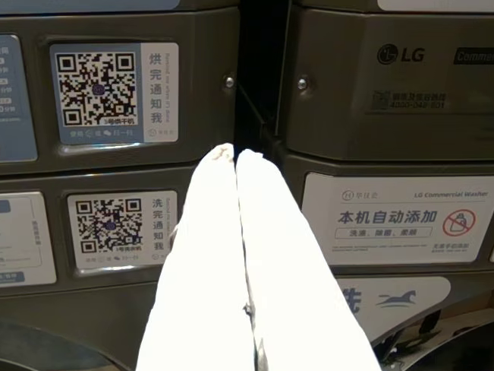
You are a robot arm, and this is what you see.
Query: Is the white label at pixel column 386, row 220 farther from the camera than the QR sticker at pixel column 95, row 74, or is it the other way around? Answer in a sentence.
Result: Between the white label at pixel column 386, row 220 and the QR sticker at pixel column 95, row 74, the greater distance from the camera belongs to the white label.
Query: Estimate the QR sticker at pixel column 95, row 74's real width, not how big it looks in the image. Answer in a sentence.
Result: The estimated width of the QR sticker at pixel column 95, row 74 is 6.3 cm.
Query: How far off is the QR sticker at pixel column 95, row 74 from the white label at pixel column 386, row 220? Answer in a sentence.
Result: The direct distance between the white label at pixel column 386, row 220 and the QR sticker at pixel column 95, row 74 works out to 31.1 cm.
